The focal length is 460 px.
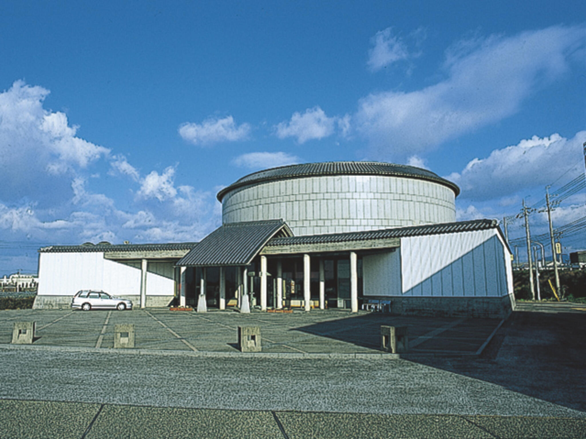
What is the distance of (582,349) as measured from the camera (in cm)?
1384

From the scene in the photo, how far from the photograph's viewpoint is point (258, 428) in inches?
245

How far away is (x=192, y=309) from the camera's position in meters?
33.4

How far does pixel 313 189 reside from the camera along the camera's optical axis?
1658 inches

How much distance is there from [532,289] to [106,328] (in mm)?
53299

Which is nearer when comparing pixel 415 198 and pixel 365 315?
pixel 365 315

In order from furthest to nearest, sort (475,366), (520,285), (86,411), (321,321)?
(520,285) > (321,321) > (475,366) > (86,411)

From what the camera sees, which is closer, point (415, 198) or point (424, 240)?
point (424, 240)

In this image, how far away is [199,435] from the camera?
5898 mm

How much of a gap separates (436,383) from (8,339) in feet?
47.2

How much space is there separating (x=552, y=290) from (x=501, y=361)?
176 feet

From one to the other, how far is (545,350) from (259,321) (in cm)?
1374

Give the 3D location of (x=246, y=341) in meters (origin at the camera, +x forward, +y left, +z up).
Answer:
(12.96, 1.33, -3.47)

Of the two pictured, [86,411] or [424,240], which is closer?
[86,411]

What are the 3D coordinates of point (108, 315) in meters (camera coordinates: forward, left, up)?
(28.16, 11.34, -5.93)

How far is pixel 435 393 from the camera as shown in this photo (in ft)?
27.0

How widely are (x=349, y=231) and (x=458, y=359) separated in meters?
28.7

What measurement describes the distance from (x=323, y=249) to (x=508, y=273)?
1663 centimetres

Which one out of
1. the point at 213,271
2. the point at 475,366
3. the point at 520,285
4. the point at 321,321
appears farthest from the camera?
the point at 520,285

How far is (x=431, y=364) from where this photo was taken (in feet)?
37.1

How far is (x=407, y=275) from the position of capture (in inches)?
1100

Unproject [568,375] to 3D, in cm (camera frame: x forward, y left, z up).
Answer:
(994, -600, -339)

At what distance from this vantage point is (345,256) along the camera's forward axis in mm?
34094
